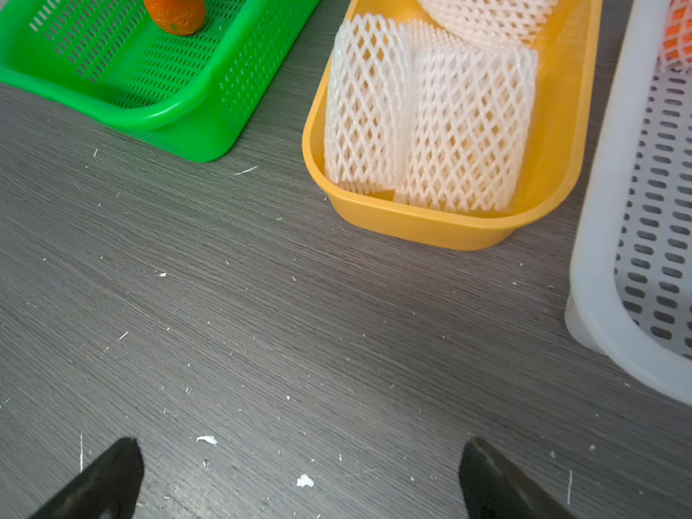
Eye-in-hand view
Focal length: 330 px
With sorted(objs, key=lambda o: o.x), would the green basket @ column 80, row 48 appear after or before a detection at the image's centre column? Before
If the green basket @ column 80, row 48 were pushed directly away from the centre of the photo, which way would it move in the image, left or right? Left
